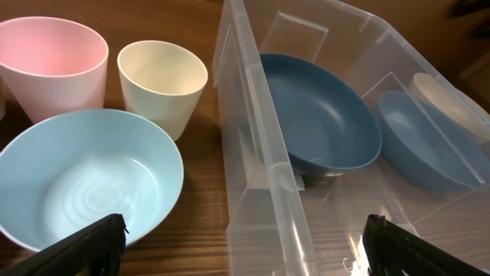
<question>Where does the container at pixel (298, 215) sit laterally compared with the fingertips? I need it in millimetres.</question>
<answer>right by 23 mm</answer>
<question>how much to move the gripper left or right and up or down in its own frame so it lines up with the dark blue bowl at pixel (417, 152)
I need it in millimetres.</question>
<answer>right by 221 mm; down by 83 mm</answer>
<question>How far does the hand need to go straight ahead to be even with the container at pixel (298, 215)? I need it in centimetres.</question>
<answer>0.7 cm</answer>
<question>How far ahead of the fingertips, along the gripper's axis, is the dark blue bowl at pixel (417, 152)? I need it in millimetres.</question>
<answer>207 mm</answer>
